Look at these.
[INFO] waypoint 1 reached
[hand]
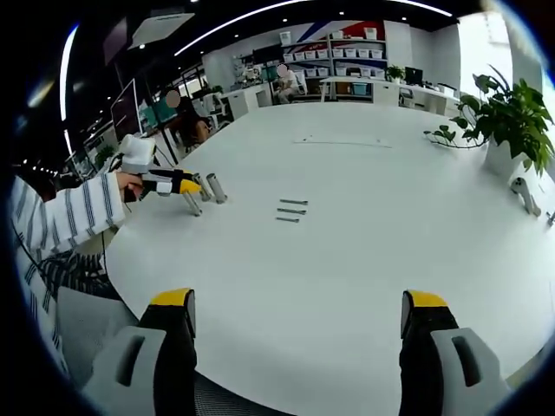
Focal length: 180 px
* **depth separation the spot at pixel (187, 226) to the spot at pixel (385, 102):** 1.80 metres
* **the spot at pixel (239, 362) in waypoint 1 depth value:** 0.15 metres
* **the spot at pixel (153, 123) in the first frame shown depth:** 1.37 metres
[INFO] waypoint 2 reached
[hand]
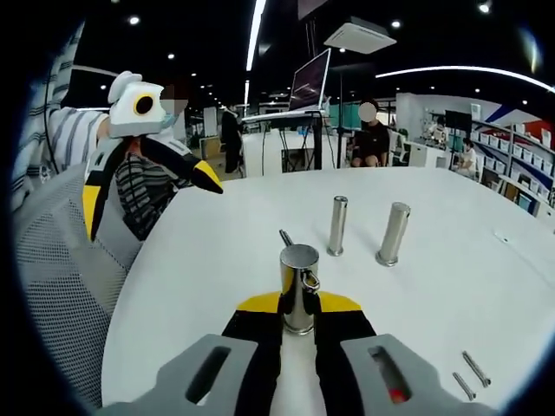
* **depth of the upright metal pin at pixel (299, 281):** 0.08 metres
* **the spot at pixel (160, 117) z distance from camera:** 0.15 metres
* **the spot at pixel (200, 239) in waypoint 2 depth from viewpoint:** 0.22 metres
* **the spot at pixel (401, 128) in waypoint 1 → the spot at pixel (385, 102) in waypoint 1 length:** 2.34 metres
